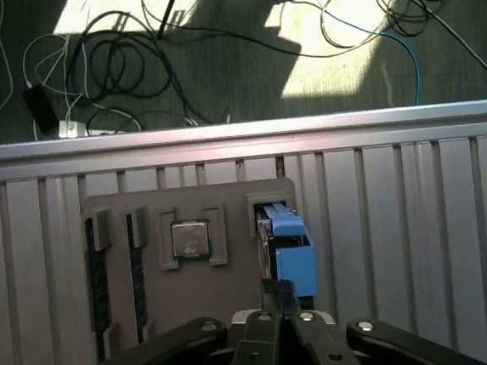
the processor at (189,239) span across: 3.5cm
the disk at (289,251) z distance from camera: 17.7cm
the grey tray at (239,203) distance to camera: 32.6cm
